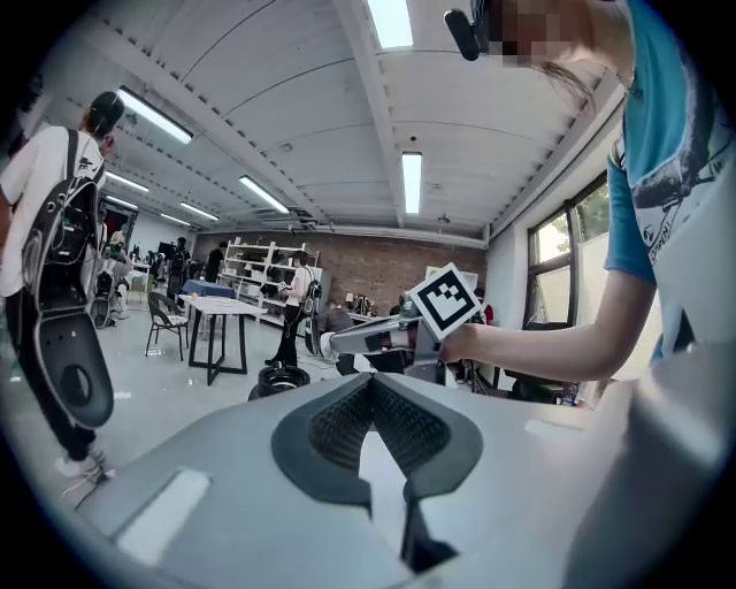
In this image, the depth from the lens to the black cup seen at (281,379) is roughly 0.3 m.
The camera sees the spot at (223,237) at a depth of 4.6 m.
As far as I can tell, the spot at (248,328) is 3.0 m from the camera.
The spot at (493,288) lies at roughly 2.8 m from the camera.
